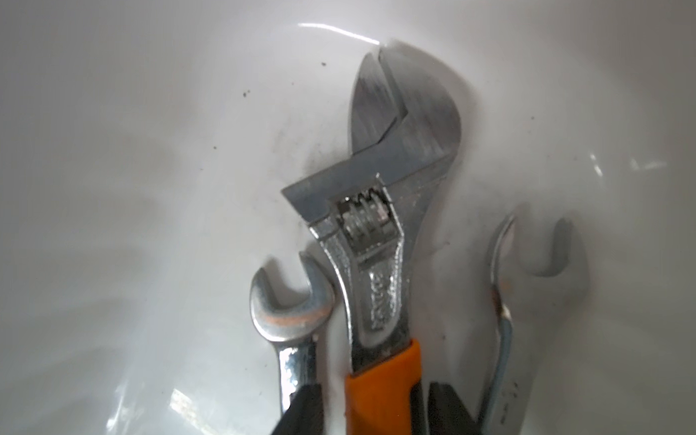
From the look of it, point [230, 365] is 4.4in from the camera.
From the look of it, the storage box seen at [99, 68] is 4.3in from the camera.
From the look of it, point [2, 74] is 4.3in from the camera.
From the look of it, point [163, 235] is 4.4in from the camera.
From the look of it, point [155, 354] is 4.5in from the camera.
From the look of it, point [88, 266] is 4.4in from the camera.
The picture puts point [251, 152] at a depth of 4.3in.
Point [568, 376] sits 4.2in from the camera.
